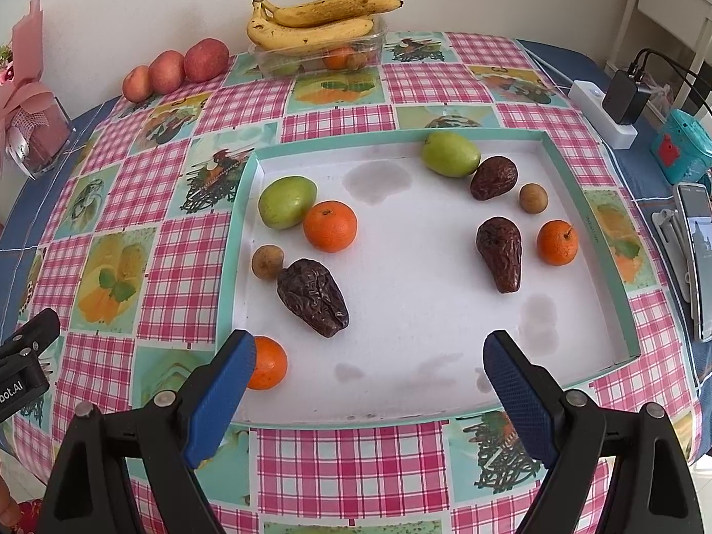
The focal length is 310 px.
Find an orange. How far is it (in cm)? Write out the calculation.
Position in the image: (330, 223)
Edge pixels: (307, 214), (354, 237)
Size in pixels = √((354 - 307)² + (237 - 214)²) = 52 px
Physical size ≈ 3.8 cm
Distance = focal length · physical size / size in pixels = 310 · 3.8 / 52 = 22.7 cm
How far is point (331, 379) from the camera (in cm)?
19.4
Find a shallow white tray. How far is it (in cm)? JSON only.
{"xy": [424, 302], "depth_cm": 21.7}
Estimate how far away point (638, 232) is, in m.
0.236
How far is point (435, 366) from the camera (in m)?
0.194
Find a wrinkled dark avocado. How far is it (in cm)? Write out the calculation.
Position in the image: (307, 288)
Edge pixels: (291, 264), (336, 332)
Size in pixels = √((336 - 291)² + (332 - 264)²) = 82 px
Physical size ≈ 5.4 cm
Distance = focal length · physical size / size in pixels = 310 · 5.4 / 82 = 20.4 cm
